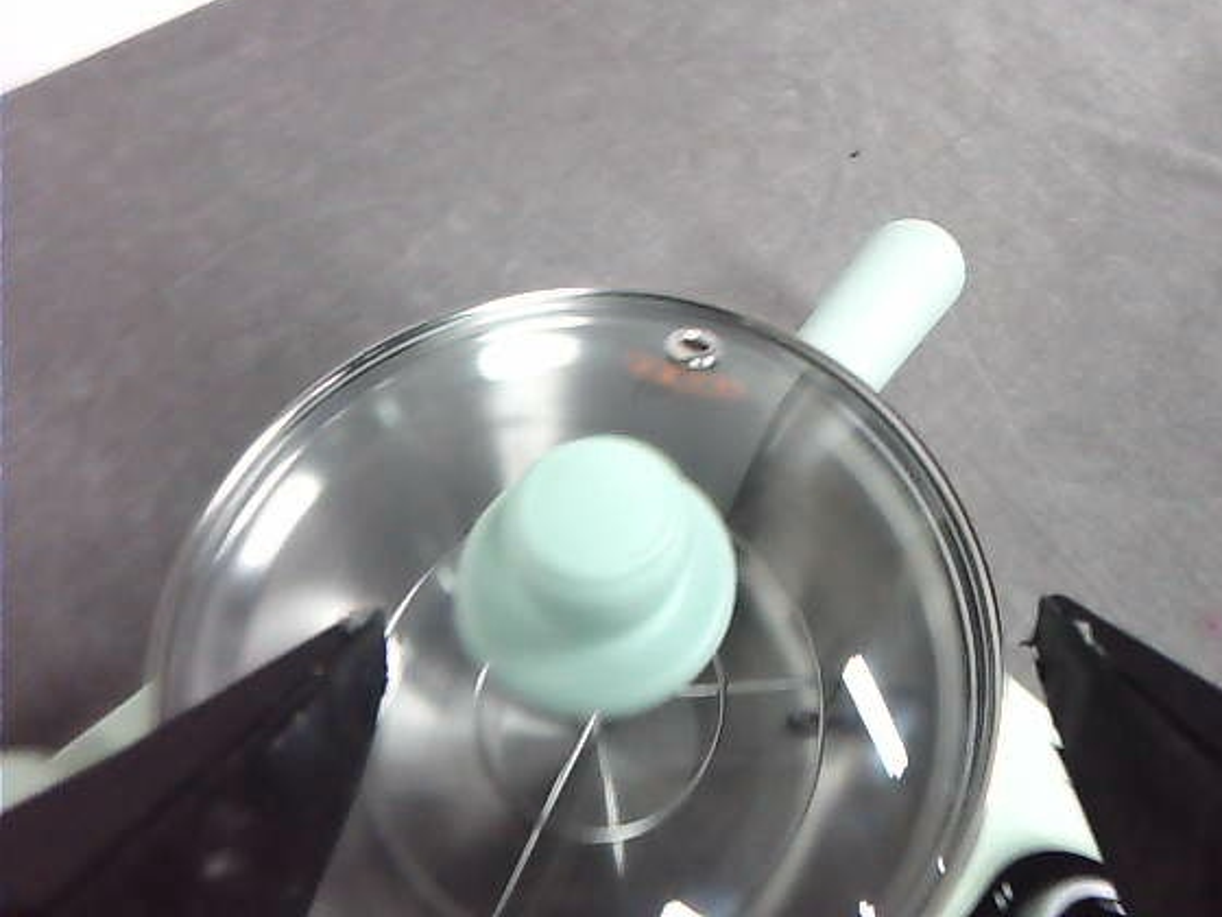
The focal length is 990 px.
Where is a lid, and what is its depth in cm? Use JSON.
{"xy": [812, 481], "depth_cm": 22.6}
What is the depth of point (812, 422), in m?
0.225
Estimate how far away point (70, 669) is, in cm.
31.8
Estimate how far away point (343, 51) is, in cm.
48.9
